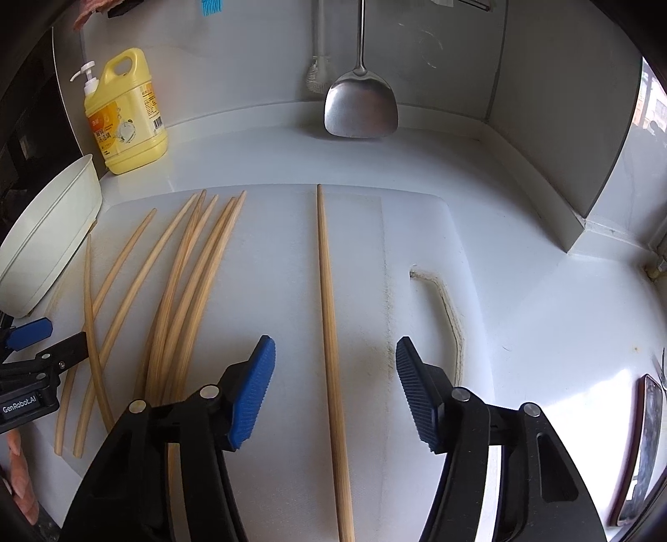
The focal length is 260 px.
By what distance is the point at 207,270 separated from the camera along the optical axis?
0.508ft

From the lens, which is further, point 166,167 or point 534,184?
point 166,167

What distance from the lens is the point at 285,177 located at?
0.24m

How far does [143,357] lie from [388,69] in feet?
1.44

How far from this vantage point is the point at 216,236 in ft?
0.57

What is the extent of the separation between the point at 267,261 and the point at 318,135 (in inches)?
9.48

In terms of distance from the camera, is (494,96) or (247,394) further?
(494,96)

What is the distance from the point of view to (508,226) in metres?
0.20

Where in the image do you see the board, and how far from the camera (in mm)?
(284, 267), 158 mm

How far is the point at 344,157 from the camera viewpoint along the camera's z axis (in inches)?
10.51

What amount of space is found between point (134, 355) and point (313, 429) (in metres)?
0.12

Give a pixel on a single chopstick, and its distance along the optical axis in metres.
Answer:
(329, 317), 0.138 metres

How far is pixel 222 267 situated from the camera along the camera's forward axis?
0.16 meters

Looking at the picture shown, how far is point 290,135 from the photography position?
31.5cm

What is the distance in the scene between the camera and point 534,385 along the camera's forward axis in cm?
11.7

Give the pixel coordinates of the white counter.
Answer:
(563,325)

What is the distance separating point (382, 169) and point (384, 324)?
187 mm

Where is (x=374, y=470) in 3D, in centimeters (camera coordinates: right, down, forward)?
(1.8, 8.4, 9.3)

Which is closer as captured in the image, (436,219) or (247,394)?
(247,394)

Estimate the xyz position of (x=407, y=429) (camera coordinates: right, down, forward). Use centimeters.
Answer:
(3.4, 6.8, 10.4)
